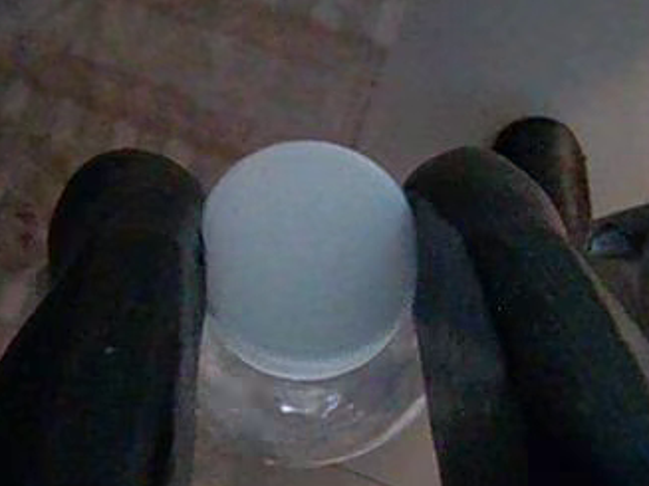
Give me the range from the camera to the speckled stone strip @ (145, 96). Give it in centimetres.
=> 68.9 centimetres
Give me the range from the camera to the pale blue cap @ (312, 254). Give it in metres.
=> 0.096 metres
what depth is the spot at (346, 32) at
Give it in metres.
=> 0.654 metres
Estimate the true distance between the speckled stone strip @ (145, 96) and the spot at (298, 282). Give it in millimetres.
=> 627 millimetres
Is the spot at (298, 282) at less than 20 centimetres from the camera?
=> yep
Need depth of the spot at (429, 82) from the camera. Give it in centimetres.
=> 65.3 centimetres
